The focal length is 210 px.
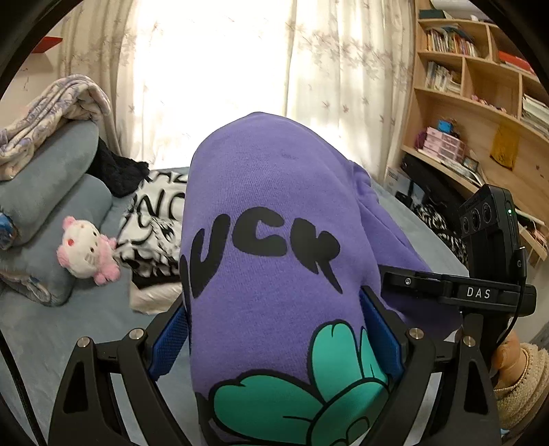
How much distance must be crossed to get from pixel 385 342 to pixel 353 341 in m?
0.017

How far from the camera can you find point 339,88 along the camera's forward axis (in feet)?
3.564

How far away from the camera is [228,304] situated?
0.243 ft

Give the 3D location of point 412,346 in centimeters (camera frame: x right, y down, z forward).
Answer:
(5.6, 4.6, 6.3)

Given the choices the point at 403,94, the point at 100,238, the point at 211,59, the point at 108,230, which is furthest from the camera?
the point at 403,94

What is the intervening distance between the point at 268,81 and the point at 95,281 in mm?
1262

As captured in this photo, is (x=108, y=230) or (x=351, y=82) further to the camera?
(x=351, y=82)

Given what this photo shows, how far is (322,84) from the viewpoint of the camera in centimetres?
105.4

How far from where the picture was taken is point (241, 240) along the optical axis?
8.4 centimetres

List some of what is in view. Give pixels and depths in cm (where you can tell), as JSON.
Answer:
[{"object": "purple sweatshirt", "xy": [271, 219], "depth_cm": 8.8}, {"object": "wooden bookshelf", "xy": [480, 103]}, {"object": "black-and-white printed garment", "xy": [154, 222], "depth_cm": 34.7}, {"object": "grey-blue bed", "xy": [103, 308], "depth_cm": 36.1}, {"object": "pink plush toy", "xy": [85, 250]}, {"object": "flowered blanket", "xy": [48, 113]}]

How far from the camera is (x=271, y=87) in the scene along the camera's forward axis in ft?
3.393

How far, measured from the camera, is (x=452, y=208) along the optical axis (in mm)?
898

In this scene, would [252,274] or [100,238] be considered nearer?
[252,274]

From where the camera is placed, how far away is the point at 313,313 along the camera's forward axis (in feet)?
0.236

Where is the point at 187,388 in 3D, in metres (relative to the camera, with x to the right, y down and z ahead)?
(-0.149, 0.271, 0.270)

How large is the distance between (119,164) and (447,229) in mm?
1867

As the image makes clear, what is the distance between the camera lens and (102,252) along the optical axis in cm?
42.4

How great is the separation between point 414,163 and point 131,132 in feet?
5.752
